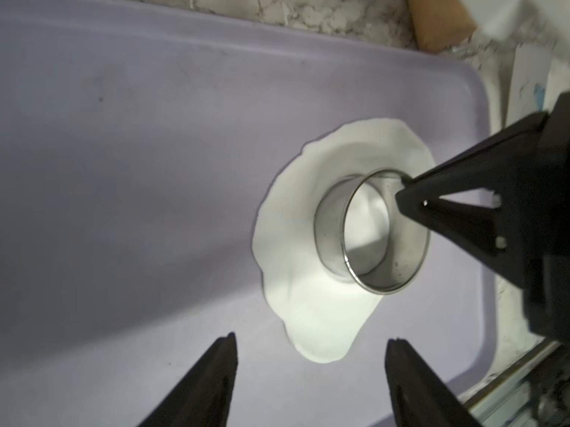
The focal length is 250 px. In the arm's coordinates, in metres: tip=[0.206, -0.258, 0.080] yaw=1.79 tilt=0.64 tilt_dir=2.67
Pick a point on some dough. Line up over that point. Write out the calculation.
Dough: at (323, 307)
Spot straight below the gripper: (264, 295)
Error right in the picture ≈ 0.041 m
Error up in the picture ≈ -0.013 m
Picture right, in the arm's axes = (cos(yaw), sin(yaw)) = (cos(1.79), sin(1.79)) = (-0.217, 0.976)
Picture up, in the arm's axes = (-sin(yaw), cos(yaw)) = (-0.976, -0.217)
Move = error right × picture right + error up × picture up = 0.041 × (-0.217, 0.976) + (-0.013) × (-0.976, -0.217) = (0.004, 0.043) m
Target = tip + move = (0.206, -0.258) + (0.004, 0.043) = (0.210, -0.215) m
Length of the move = √(0.004² + 0.043²) = 0.043 m
Already lined up (within 0.02 m)? 0.043 ≥ 0.02, so no
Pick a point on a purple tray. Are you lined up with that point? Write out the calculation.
Purple tray: at (132, 116)
Spot straight below the gripper: (264, 295)
Error right in the picture ≈ -0.068 m
Error up in the picture ≈ 0.094 m
Picture right, in the arm's axes = (cos(yaw), sin(yaw)) = (cos(1.79), sin(1.79)) = (-0.217, 0.976)
Picture up, in the arm's axes = (-sin(yaw), cos(yaw)) = (-0.976, -0.217)
Move = error right × picture right + error up × picture up = -0.068 × (-0.217, 0.976) + 0.094 × (-0.976, -0.217) = (-0.077, -0.087) m
Target = tip + move = (0.206, -0.258) + (-0.077, -0.087) = (0.129, -0.345) m
Length of the move = √((-0.077)² + (-0.087)²) = 0.116 m
Lined up (within 0.02 m)? 0.116 ≥ 0.02, so no
